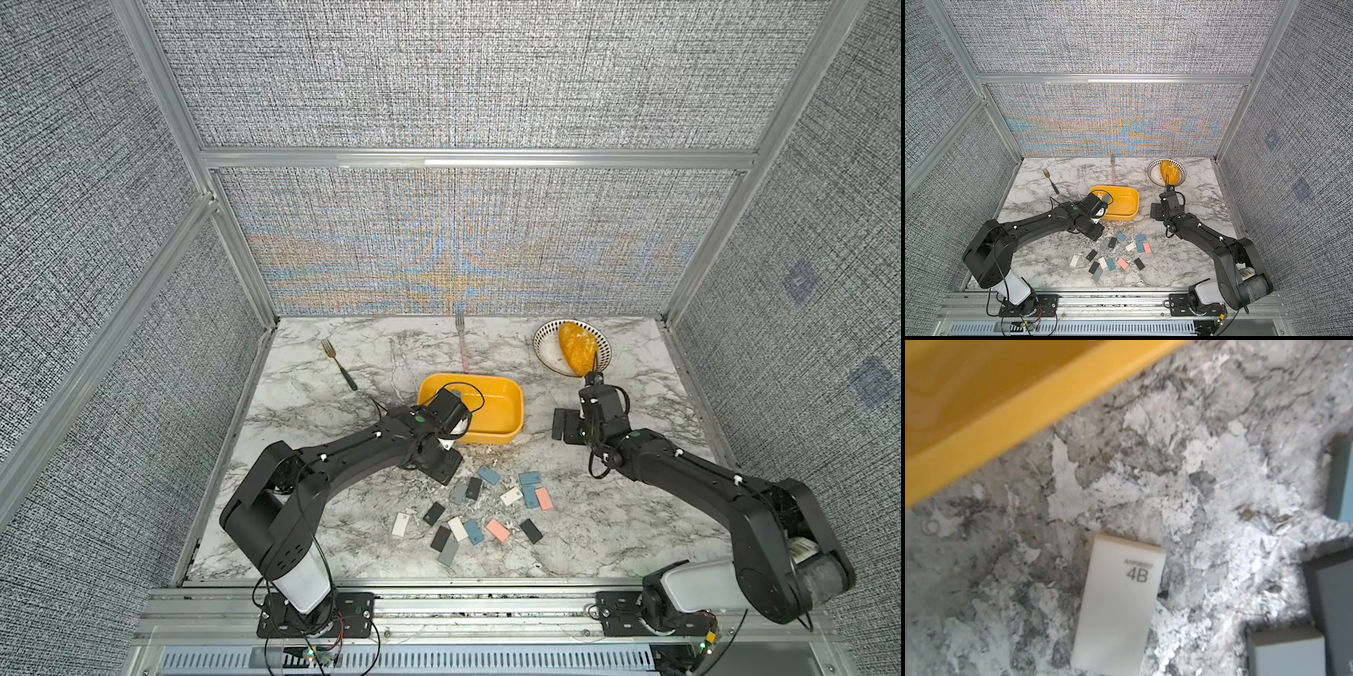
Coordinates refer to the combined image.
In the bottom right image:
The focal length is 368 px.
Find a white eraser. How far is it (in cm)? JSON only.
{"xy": [1120, 607], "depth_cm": 12.3}
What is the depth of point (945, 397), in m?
0.117
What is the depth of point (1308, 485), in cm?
12.6
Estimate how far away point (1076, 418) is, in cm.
12.0
